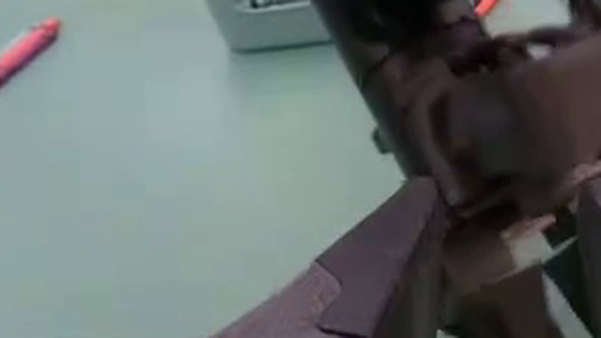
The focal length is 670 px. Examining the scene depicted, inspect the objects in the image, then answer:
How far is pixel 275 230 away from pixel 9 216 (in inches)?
5.91

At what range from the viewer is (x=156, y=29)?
0.556m

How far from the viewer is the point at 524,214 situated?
0.744ft

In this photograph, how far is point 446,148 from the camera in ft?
0.746

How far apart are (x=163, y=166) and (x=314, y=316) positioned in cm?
35.7

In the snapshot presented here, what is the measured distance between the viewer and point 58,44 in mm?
562

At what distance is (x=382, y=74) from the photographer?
24.4cm

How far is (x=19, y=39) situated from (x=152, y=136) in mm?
181

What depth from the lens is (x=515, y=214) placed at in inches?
8.99

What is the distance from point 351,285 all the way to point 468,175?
16.1 centimetres

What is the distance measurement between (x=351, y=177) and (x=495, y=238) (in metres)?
0.162

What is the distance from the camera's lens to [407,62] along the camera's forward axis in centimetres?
23.8

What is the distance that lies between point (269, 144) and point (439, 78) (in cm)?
19.5

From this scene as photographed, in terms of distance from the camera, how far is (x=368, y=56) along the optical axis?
0.248 m

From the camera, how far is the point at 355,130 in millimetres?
410

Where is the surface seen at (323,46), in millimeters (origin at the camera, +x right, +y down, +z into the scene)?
(18, -91, 496)

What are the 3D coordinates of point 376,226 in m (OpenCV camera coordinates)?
(0.010, 0.007, 0.088)

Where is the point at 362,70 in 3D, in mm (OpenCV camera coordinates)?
(24, -37, 252)
